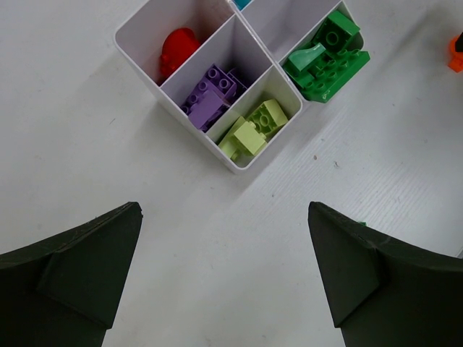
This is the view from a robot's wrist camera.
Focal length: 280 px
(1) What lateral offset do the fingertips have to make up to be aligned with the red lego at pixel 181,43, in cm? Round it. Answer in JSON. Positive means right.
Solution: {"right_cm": -4}
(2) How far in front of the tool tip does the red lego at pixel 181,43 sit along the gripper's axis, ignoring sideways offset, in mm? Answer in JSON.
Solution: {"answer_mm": 186}
